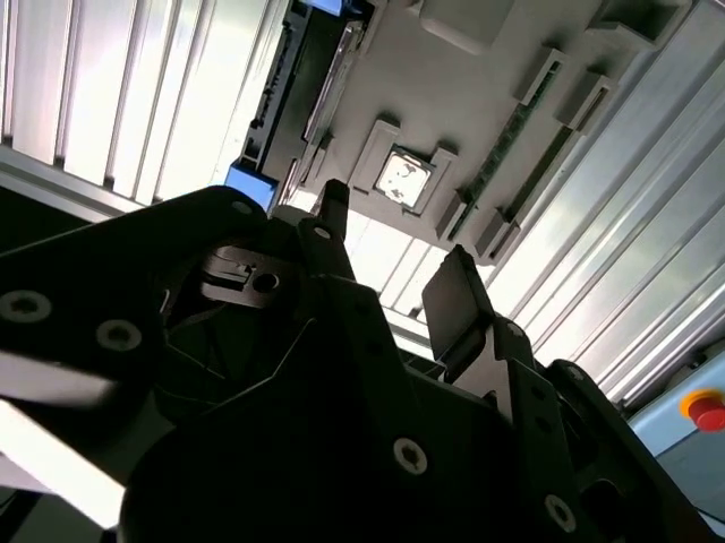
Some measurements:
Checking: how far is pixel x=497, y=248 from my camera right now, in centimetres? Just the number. 34.1
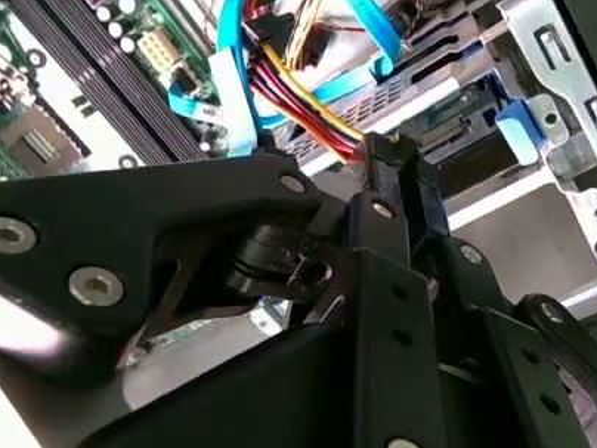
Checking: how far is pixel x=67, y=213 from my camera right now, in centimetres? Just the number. 8.1
